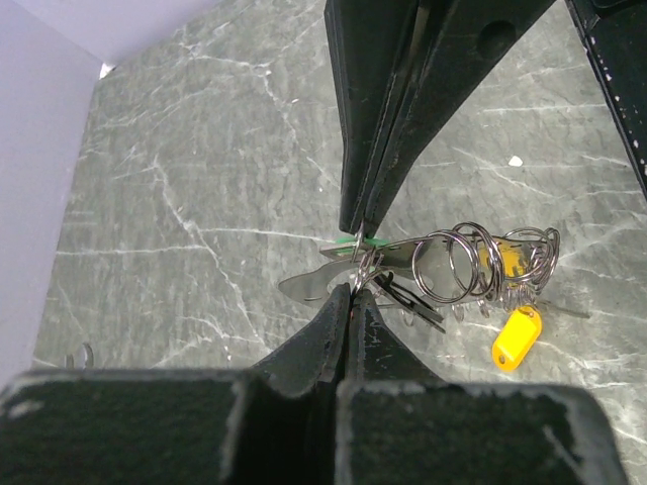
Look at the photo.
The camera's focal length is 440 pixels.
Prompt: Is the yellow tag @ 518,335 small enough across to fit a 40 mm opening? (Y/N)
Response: Y.

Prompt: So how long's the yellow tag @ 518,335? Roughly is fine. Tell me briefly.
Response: About 45 mm, I think.

